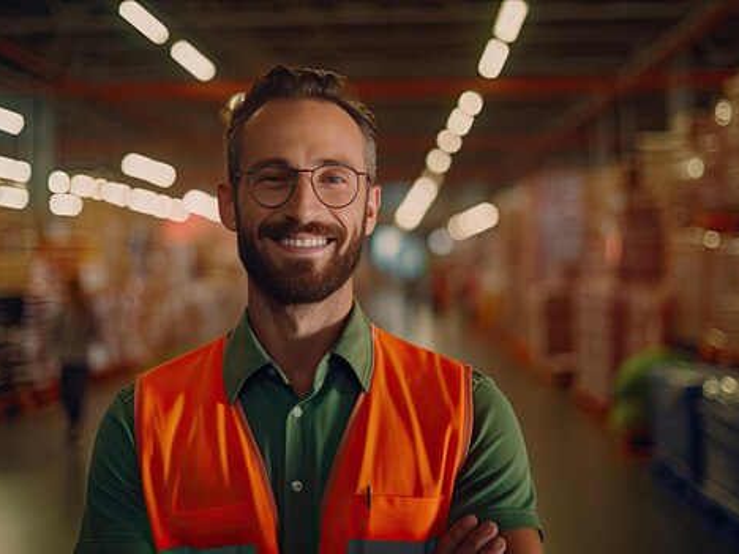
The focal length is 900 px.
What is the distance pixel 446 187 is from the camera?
34.3 metres

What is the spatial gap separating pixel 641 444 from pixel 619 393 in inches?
17.3

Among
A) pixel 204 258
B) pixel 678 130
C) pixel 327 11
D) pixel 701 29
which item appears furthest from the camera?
pixel 204 258

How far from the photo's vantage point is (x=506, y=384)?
11505 mm

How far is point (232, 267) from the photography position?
1999cm

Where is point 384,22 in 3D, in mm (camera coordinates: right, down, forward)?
(203, -3456, 12236)

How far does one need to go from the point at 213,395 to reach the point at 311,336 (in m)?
0.24

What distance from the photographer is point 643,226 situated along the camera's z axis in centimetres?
878

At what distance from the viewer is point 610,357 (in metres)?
8.74

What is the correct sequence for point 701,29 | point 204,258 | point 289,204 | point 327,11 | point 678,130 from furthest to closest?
point 204,258
point 327,11
point 701,29
point 678,130
point 289,204

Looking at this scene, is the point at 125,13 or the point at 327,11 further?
the point at 327,11

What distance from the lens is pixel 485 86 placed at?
1279 centimetres

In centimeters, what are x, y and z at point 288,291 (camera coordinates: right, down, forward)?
(-17, 3, 187)

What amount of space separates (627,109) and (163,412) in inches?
581

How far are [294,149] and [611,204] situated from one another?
795 centimetres

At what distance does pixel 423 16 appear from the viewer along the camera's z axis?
38.2 ft

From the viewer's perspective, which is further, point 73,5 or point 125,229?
point 125,229

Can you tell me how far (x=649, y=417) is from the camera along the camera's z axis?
7172 millimetres

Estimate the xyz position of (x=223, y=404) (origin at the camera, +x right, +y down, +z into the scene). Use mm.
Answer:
(-310, 272, 1909)

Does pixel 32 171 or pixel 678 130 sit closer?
pixel 678 130

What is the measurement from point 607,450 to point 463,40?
26.9ft

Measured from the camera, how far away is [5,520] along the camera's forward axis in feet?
18.0

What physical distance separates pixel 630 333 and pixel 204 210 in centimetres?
1424
